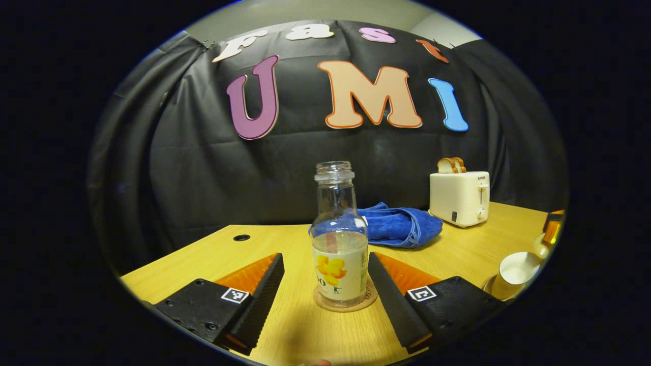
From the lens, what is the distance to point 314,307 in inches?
5.73

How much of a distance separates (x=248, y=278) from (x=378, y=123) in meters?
0.530

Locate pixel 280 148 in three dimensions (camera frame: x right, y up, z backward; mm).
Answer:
(-136, 135, -473)

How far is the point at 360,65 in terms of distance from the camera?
1.378 feet

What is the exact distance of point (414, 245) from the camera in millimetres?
256

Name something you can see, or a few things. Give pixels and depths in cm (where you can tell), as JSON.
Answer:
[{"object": "uncapped glass water bottle", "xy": [339, 238]}, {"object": "round cork coaster", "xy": [321, 302], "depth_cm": 15.3}, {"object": "teacup", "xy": [516, 272]}]

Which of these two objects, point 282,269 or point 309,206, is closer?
point 282,269

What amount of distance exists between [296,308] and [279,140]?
0.477m

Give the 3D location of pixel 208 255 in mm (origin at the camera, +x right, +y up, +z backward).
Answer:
(-269, -179, -272)

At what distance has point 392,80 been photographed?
0.430 m

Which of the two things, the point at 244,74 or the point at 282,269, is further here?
the point at 244,74

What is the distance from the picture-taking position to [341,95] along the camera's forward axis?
0.441 metres

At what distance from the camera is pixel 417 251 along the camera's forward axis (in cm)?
25.5

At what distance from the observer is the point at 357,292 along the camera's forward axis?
0.134m

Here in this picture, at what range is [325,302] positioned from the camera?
0.147 meters

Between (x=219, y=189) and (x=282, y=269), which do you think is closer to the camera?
(x=282, y=269)

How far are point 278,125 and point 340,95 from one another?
226 millimetres

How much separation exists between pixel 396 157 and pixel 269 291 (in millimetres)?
513
